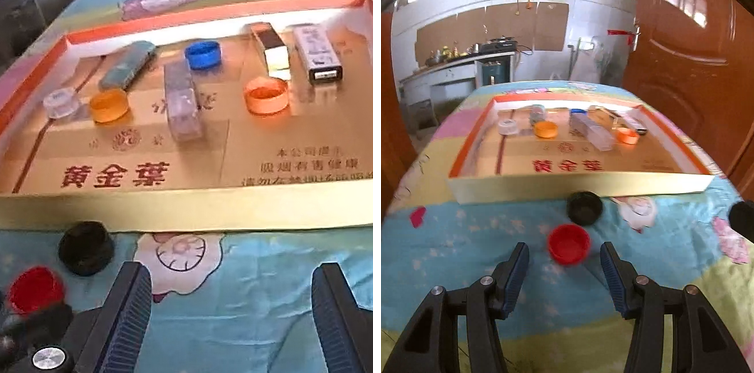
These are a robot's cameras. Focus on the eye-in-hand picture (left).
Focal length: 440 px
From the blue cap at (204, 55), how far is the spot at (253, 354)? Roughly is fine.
About 10 in apart.
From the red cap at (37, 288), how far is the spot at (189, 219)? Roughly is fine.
About 4 in apart.
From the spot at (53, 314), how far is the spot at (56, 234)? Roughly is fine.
About 3 in apart.
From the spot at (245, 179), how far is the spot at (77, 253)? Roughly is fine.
About 4 in apart.
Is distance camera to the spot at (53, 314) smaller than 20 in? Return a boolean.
True
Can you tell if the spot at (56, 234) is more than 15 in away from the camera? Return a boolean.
False
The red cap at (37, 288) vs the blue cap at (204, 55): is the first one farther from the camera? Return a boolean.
False
